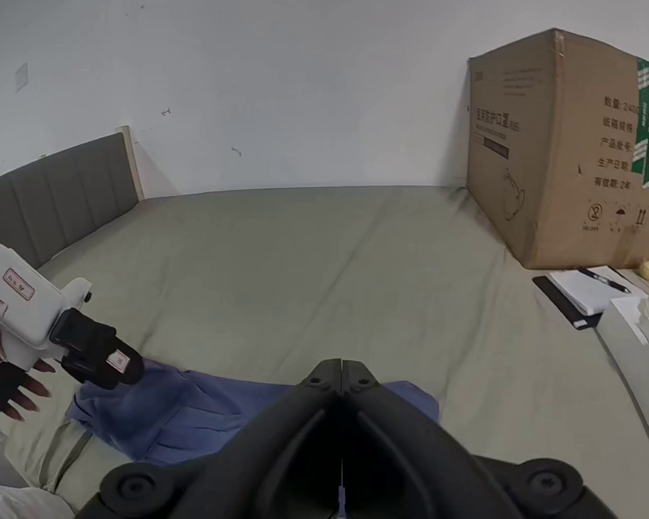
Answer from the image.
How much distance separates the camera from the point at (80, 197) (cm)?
Approx. 92.5 centimetres
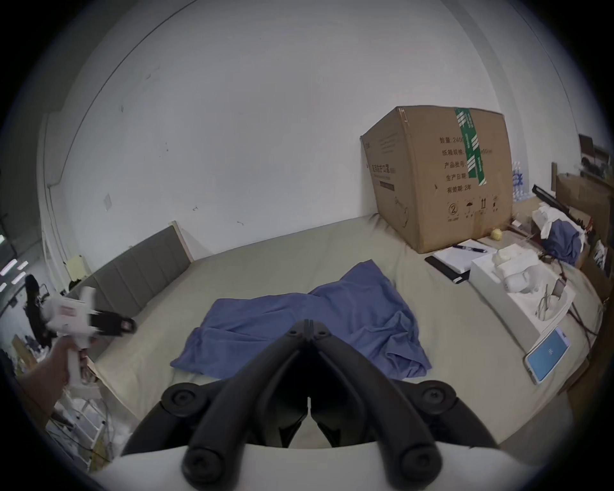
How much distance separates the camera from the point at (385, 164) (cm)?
Approx. 69.1 centimetres
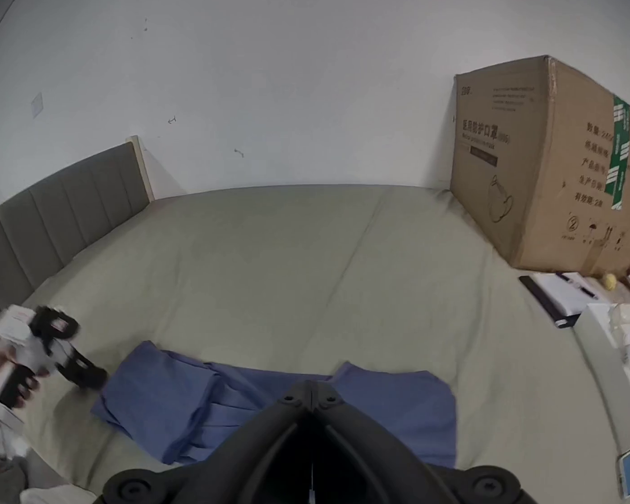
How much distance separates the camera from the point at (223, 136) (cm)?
Approx. 105.1 centimetres
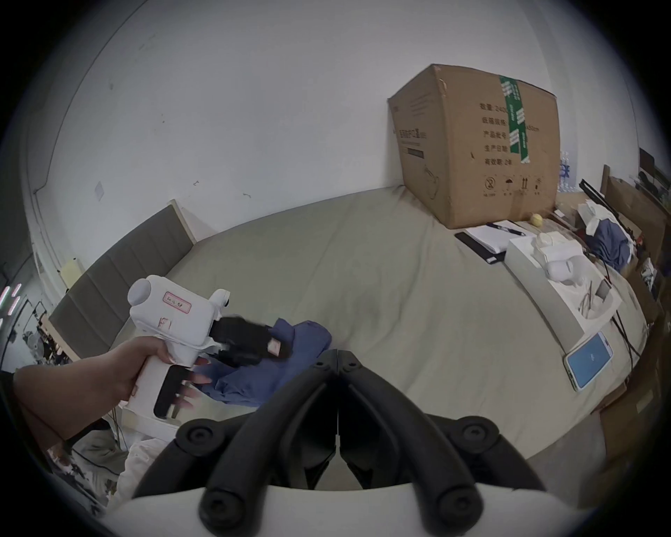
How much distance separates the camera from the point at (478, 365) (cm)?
Approx. 23.2 centimetres
